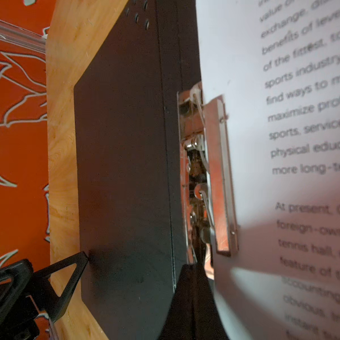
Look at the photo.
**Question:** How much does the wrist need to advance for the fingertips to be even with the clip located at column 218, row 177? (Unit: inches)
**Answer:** Approximately 0.7 inches.

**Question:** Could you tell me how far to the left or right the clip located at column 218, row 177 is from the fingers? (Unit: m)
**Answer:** Close to 0.014 metres to the right.

